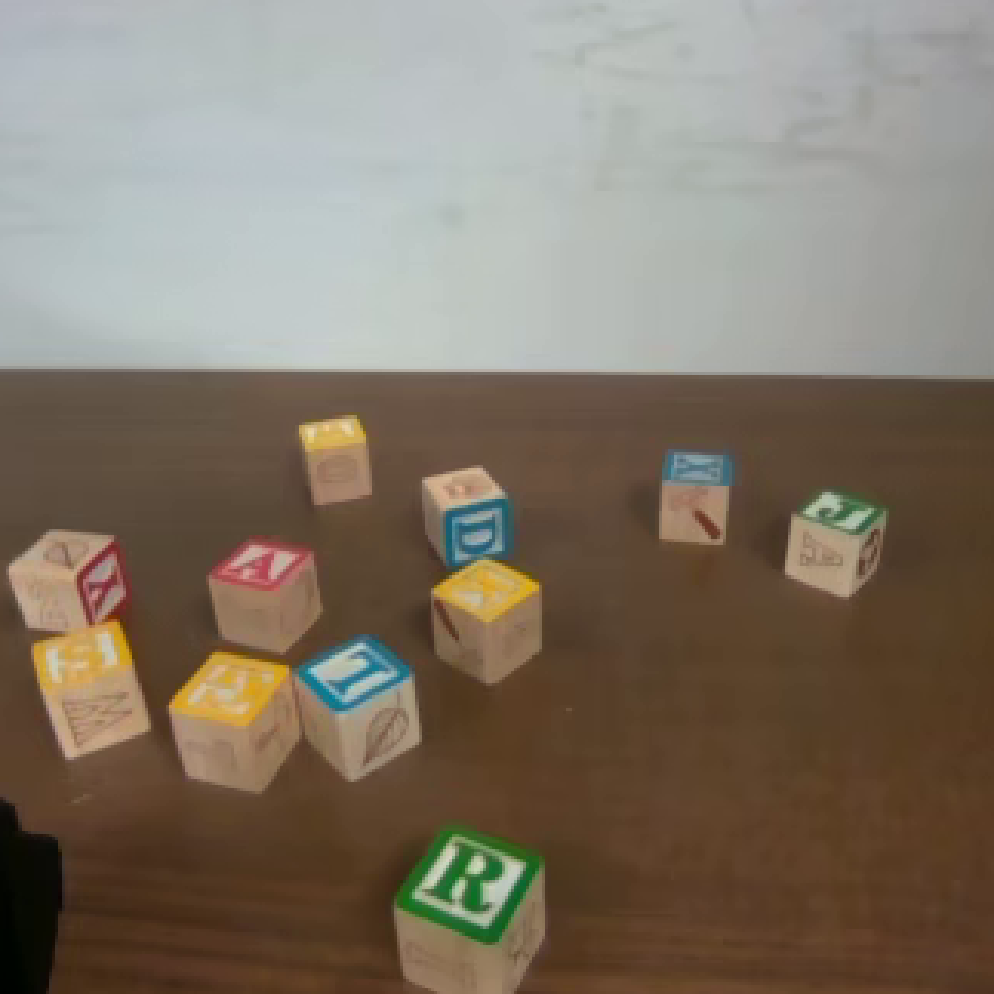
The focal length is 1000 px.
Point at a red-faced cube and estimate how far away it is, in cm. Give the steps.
Pixel: (72, 577)
Edge pixels: (16, 597), (121, 562)
Size in the image = √((121 − 16)² + (597 − 562)²) = 111 px
Real size ≈ 4.2 cm
Distance from the camera = focal length × real size / size in the image = 1000 × 4.2 / 111 = 37.8 cm
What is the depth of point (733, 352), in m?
0.617
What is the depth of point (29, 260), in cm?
62.5
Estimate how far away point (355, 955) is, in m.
0.275
